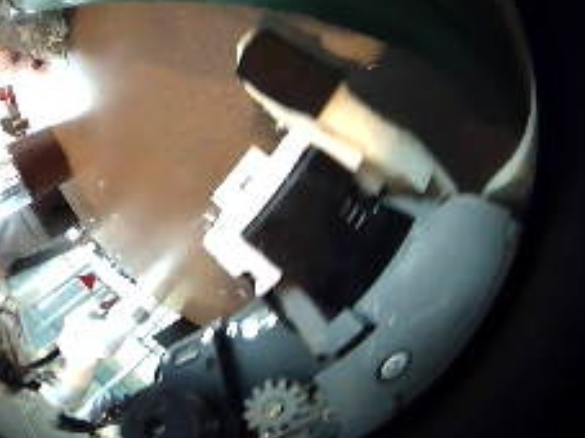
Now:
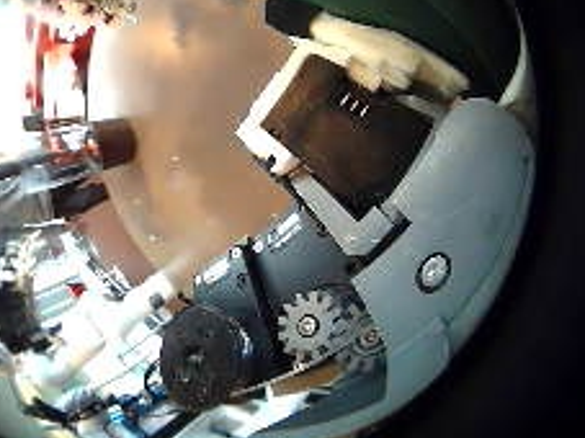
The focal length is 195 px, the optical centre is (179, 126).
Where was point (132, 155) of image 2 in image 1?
[68, 175]
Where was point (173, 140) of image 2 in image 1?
[92, 164]
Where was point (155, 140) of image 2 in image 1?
[78, 160]
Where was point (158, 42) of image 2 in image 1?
hidden
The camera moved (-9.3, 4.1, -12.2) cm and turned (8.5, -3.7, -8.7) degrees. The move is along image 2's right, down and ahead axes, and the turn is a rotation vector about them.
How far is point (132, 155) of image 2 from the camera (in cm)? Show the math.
In image 1: (68, 175)
Lens distortion: too large to triangulate
Depth: about 45.2 cm
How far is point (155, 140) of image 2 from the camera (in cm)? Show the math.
In image 1: (78, 160)
Lens distortion: too large to triangulate
Depth: about 38.9 cm
